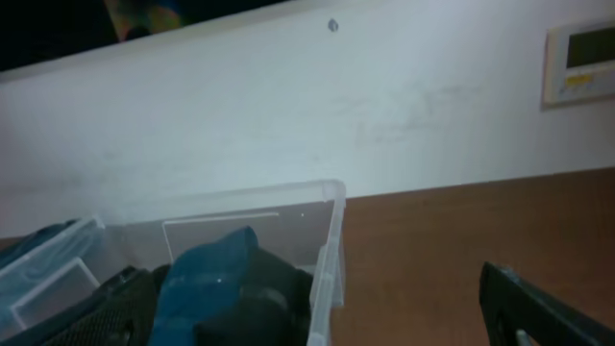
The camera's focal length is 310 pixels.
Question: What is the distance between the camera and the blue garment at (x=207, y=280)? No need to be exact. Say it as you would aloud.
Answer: thirty-six centimetres

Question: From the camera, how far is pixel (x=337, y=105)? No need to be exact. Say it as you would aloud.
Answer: fifty-nine centimetres

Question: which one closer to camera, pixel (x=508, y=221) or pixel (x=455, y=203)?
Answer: pixel (x=508, y=221)

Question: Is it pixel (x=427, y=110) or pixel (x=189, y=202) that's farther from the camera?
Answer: pixel (x=427, y=110)

